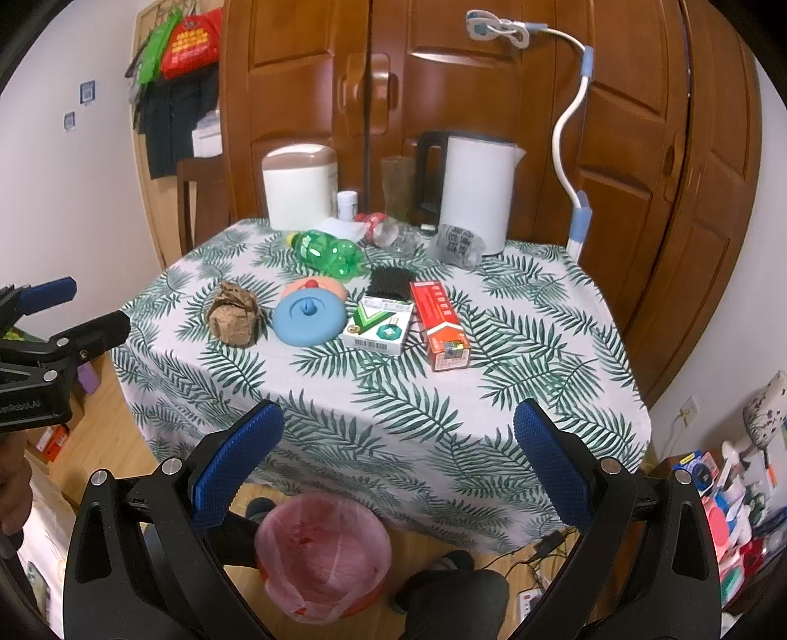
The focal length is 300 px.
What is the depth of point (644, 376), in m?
0.728
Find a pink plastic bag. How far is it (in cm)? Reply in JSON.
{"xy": [323, 550], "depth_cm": 64.9}
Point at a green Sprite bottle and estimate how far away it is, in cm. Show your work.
Position in the image: (337, 258)
Opposite edges: (318, 270), (330, 234)
Size in pixels = √((330 − 318)² + (270 − 234)²) = 38 px
Actual size ≈ 5.7 cm
Distance = focal length × actual size ÷ size in pixels = 300 × 5.7 ÷ 38 = 45.0 cm
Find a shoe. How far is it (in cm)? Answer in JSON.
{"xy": [455, 560], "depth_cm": 63.8}
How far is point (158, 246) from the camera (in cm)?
156.5
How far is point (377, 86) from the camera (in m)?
0.468
